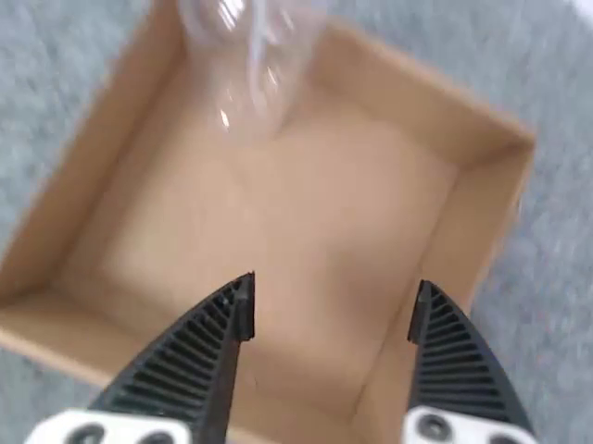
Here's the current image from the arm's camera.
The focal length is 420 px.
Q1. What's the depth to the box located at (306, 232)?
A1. Approximately 9 inches.

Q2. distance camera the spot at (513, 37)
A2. Approximately 9 inches.

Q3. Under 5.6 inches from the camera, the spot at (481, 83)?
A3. No.

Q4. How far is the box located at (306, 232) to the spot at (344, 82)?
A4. Approximately 3 inches.

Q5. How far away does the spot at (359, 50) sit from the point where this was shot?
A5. Approximately 7 inches.

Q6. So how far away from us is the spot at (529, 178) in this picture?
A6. Approximately 9 inches.

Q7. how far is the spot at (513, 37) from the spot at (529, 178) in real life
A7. Approximately 3 inches.

